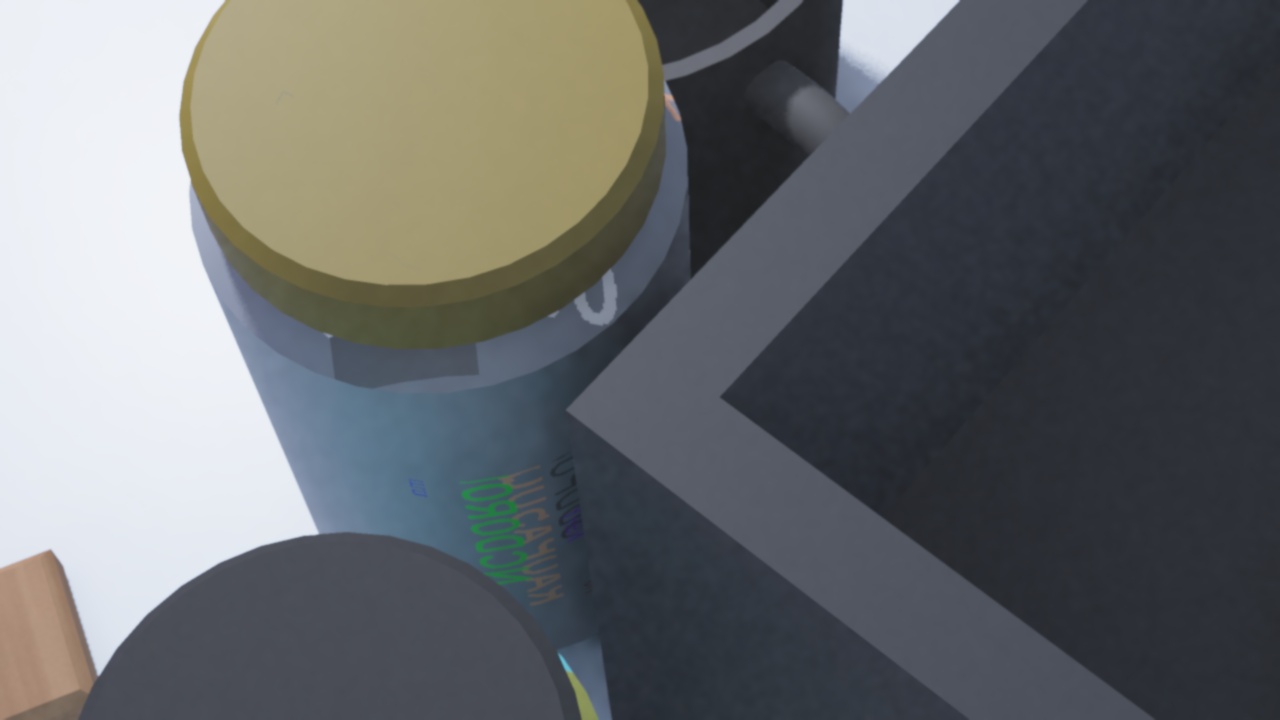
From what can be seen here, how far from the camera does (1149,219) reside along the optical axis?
403 mm

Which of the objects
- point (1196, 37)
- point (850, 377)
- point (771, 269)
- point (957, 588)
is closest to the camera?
point (957, 588)

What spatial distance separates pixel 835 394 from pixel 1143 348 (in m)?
0.111

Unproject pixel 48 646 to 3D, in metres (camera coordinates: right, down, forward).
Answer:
(-0.101, 0.049, 0.361)

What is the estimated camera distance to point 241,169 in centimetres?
26.7

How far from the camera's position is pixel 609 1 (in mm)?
277

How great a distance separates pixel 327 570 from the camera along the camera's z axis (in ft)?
0.816

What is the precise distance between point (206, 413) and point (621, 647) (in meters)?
0.111

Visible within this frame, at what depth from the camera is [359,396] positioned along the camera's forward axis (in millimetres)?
277

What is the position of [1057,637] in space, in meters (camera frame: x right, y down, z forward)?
(0.072, 0.048, 0.364)

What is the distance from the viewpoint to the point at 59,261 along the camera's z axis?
41.0cm

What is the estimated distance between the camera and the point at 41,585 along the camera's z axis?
1.200ft

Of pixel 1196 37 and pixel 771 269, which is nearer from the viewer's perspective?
pixel 771 269

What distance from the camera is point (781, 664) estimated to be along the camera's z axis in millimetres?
272

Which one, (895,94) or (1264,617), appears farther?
(1264,617)

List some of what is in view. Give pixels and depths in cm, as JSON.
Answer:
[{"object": "jar", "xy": [438, 255], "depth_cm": 26.0}]

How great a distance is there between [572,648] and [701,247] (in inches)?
2.98

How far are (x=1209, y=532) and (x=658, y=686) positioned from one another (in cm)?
11.1
